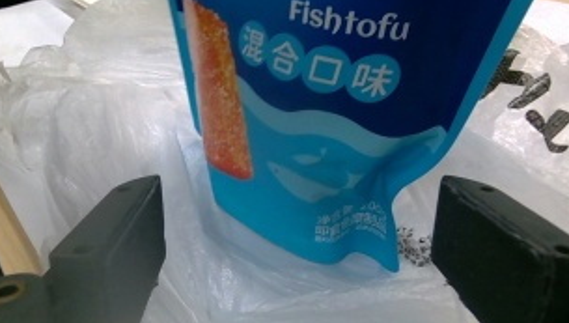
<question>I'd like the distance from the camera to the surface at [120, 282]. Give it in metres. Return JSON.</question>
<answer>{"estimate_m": 0.074}</answer>
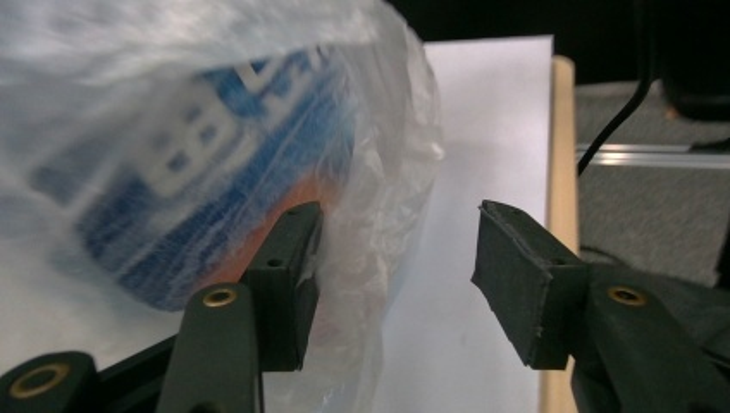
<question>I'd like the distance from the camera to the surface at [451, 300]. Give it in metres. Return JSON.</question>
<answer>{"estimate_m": 0.211}</answer>
